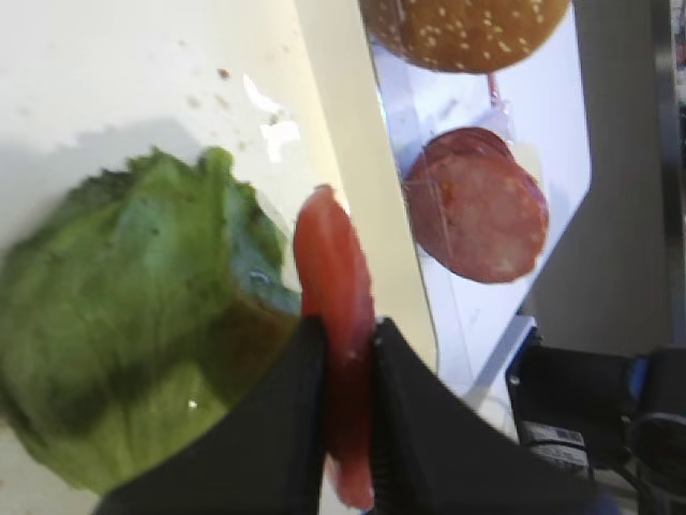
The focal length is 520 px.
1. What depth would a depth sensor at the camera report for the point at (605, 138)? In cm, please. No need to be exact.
130 cm
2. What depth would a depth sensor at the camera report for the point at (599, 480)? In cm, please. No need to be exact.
45 cm
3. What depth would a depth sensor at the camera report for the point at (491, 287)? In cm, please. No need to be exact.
38 cm
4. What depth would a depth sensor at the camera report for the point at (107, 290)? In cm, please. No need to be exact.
13 cm
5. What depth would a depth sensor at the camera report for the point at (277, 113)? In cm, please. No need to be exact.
20 cm
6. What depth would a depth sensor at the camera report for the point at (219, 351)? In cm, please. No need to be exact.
14 cm
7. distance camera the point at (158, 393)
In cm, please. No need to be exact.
13 cm
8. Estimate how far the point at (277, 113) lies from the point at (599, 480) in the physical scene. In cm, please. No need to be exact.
43 cm
